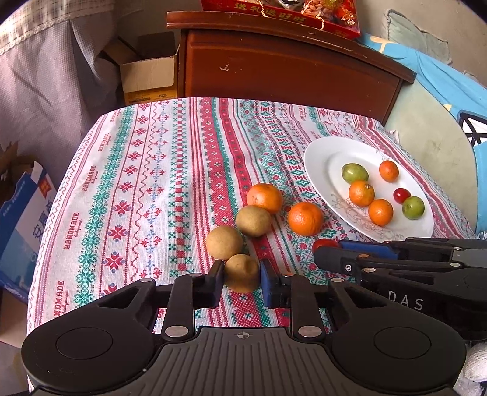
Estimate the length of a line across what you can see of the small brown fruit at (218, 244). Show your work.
Physical size ≈ 2.8 cm
Endpoints: (207, 251), (239, 233)
Size in pixels = √((239 - 207)² + (251 - 233)²) = 37 px
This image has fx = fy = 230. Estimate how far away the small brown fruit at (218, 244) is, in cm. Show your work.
Depth = focal length × physical size / size in pixels = 230 × 2.8 / 37 = 17.4 cm
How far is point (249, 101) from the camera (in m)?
0.340
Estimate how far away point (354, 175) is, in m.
0.246
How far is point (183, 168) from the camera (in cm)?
24.1
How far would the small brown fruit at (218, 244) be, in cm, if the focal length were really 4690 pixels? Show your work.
Depth = focal length × physical size / size in pixels = 4690 × 2.8 / 37 = 354.9 cm
